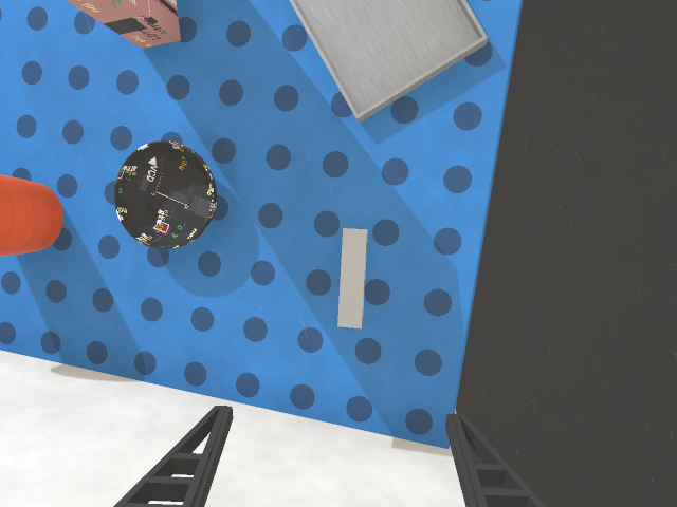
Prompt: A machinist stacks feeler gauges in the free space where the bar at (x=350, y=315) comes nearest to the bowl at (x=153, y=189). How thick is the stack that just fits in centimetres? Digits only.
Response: 10.8

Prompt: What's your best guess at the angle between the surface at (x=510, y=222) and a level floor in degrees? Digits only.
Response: 0

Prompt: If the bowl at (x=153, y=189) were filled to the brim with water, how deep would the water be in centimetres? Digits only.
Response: 2.4

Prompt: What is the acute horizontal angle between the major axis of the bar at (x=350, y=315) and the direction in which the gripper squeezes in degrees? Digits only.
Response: 89

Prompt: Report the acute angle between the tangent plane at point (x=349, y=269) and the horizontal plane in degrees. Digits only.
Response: 0

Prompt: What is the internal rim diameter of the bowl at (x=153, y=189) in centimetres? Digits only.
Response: 8.8

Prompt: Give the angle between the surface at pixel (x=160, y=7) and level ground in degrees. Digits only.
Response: 90

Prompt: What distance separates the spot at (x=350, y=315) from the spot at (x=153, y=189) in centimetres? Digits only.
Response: 20.7

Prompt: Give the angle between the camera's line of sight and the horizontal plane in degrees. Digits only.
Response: 79

